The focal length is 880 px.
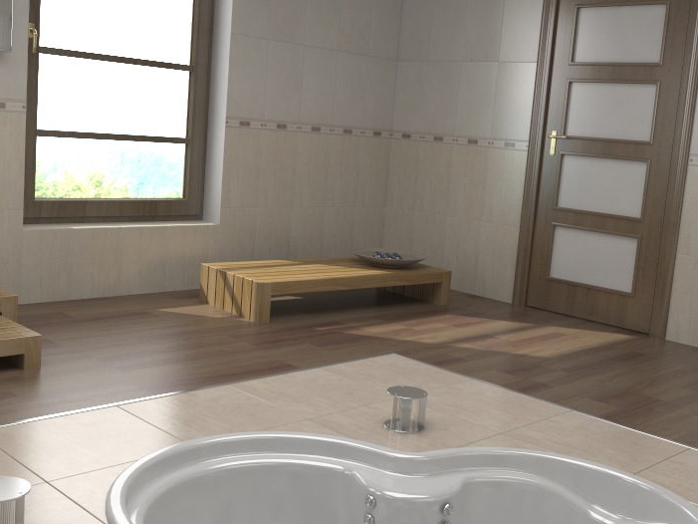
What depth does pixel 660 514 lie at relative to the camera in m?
2.75

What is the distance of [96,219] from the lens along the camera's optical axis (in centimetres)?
515

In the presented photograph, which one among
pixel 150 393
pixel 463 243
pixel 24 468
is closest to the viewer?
pixel 24 468

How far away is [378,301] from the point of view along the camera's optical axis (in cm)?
556

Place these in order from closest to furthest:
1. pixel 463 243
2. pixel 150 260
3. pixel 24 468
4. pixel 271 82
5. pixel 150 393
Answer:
pixel 24 468 → pixel 150 393 → pixel 150 260 → pixel 271 82 → pixel 463 243

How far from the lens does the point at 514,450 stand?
3.02 metres

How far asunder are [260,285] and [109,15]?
1792 millimetres

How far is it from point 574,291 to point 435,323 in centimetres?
104

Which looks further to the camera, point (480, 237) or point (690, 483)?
point (480, 237)

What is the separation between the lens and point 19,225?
4.64 meters

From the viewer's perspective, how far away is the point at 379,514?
279 cm

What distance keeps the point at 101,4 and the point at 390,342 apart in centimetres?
249

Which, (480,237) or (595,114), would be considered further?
(480,237)

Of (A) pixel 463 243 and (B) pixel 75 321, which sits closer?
(B) pixel 75 321

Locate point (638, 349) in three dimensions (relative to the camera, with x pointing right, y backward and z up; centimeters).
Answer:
(158, -479, -47)

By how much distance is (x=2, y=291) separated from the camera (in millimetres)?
3977

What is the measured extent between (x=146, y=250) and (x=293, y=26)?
1746 mm

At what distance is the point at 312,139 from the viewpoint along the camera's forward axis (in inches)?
235

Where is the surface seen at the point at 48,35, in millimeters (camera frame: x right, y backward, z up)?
(-1623, -4777, 1223)

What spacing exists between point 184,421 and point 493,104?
139 inches

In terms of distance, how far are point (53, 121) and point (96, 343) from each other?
1.48 meters

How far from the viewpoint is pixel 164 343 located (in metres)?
4.16

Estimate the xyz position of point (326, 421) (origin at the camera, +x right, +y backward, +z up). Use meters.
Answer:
(-0.08, -3.23, -0.58)
